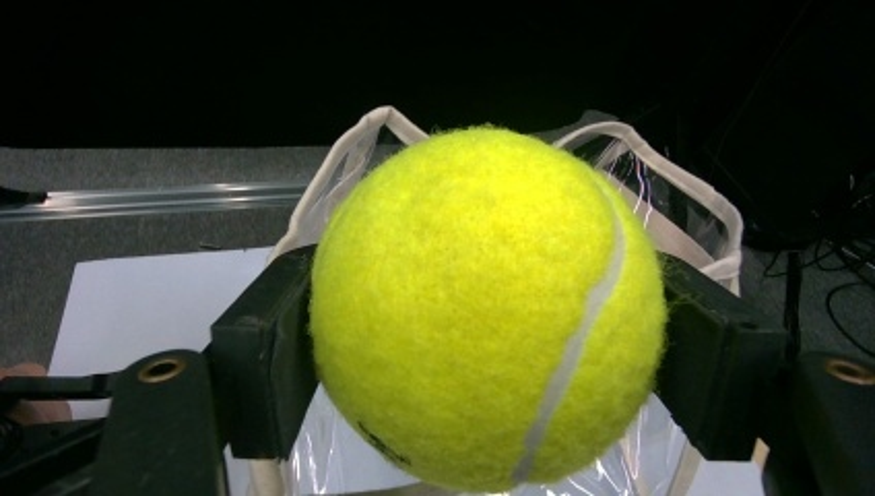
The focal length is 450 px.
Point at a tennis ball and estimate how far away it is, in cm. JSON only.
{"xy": [488, 304], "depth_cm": 4.9}
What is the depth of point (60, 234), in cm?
115.1
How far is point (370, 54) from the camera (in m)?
1.104
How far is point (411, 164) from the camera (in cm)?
6.1
